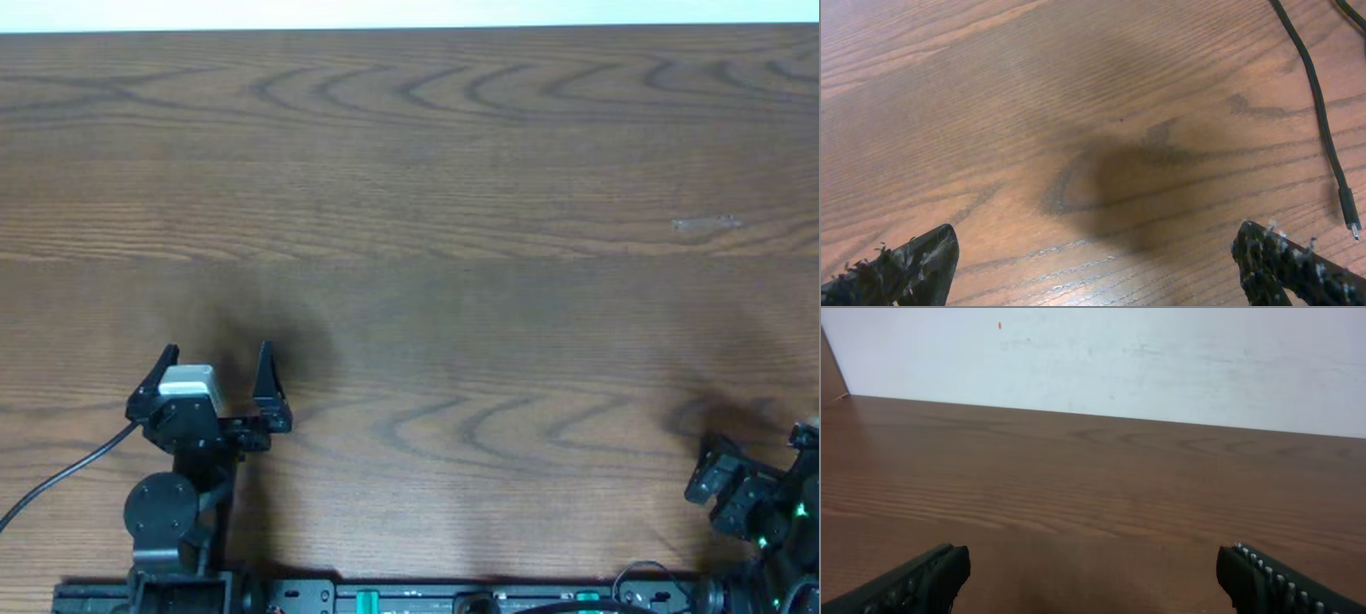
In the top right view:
If I'm looking through this camera, how far away is the surface at (997, 48)?
29.3 cm
If I'm looking through this camera, how far away is the small plug at (1350, 212)?
17.8 cm
If I'm looking through this camera, how far away is the surface at (1047, 167)?
23.6 cm
If I'm looking through this camera, how far away is the surface at (1049, 41)?
28.3 cm
If I'm looking through this camera, how far away is the surface at (1279, 69)?
22.7 cm
If I'm looking through this camera, how far away is the surface at (1101, 273)?
20.0 cm
Estimate, in the real 3D scene, the distance from the small plug at (1350, 212) to the surface at (1096, 216).
16.8 cm
